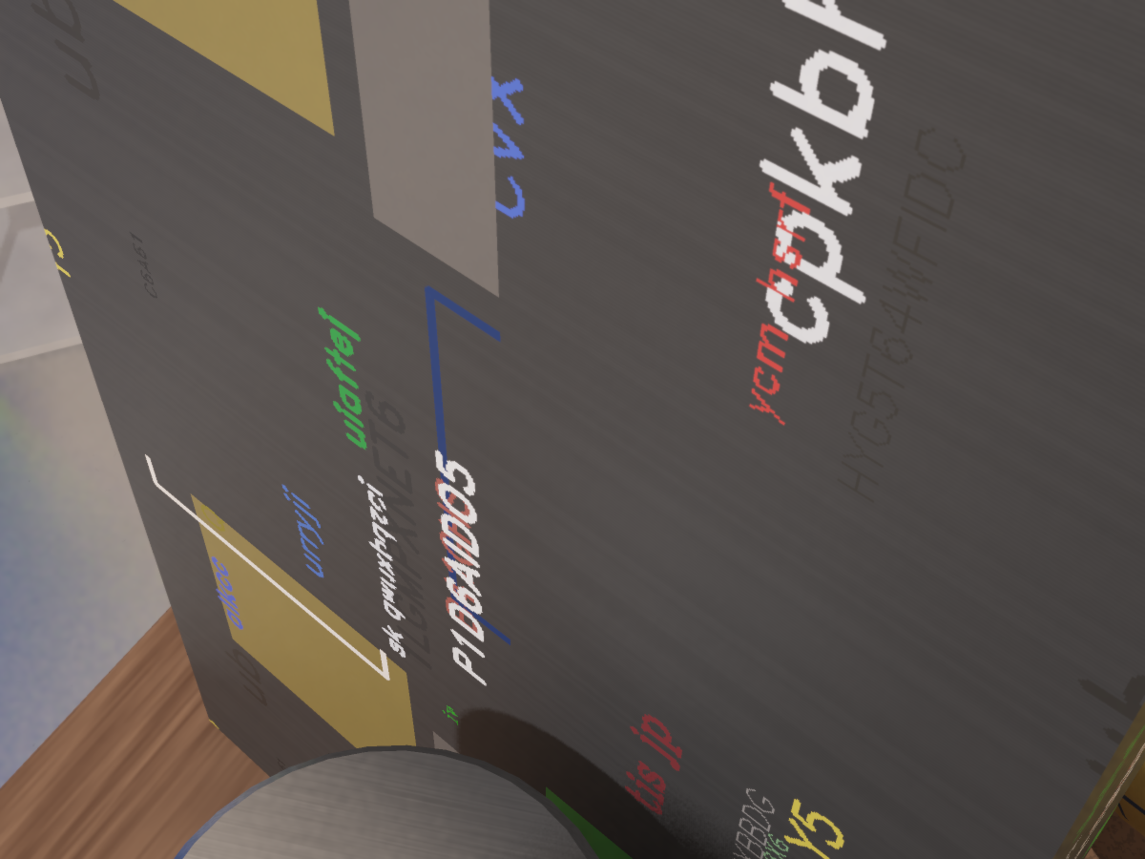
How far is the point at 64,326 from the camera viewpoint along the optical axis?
4.797 feet

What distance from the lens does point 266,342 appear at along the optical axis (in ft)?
0.69

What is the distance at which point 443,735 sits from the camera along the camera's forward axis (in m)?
0.25

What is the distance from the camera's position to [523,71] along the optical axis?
13.4 cm

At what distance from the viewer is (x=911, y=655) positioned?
14.4 cm

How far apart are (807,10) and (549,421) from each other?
70mm

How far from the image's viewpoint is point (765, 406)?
0.450 ft

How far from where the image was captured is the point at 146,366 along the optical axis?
25.0 centimetres

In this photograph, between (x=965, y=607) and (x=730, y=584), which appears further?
(x=730, y=584)

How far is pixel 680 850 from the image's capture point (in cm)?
21.0

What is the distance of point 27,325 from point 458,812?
1.39 metres

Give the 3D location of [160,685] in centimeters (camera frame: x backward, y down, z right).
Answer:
(-37.4, 6.7, -10.7)

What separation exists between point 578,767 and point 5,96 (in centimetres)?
13.7

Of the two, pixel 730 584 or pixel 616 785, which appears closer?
pixel 730 584

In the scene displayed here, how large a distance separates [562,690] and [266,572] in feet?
0.27

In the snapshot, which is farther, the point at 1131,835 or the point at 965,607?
the point at 1131,835

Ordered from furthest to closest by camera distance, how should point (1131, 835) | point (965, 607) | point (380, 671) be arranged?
point (1131, 835)
point (380, 671)
point (965, 607)

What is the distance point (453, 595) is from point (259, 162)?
0.232ft

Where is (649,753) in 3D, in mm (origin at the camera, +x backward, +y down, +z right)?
(-198, 45, 11)

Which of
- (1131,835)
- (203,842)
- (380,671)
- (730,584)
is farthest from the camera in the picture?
(1131,835)

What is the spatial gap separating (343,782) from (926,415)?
110 mm

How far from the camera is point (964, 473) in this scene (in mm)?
124

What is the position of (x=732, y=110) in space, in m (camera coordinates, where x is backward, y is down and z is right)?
(-0.118, -0.026, 0.013)
